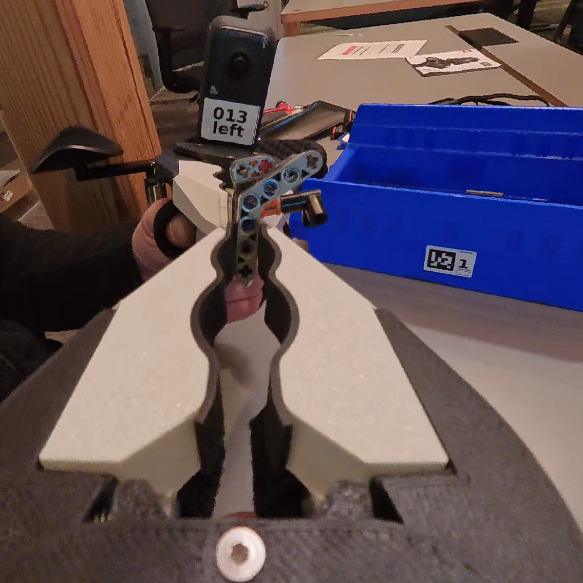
is point (x=310, y=19) closer than 300cm to the camera
(Y/N) -> Y.
is point (x=163, y=525) closer than 2cm to the camera
(Y/N) -> N.
is point (x=527, y=98) closer than 60cm to the camera
(Y/N) -> N.
is point (x=138, y=113) closer than 160cm to the camera
(Y/N) -> Y.
is point (x=300, y=79) closer than 200cm to the camera
(Y/N) -> Y.
is point (x=441, y=282) closer than 20cm to the camera
(Y/N) -> N.
the depth at point (x=575, y=148) in cm? -> 46.9
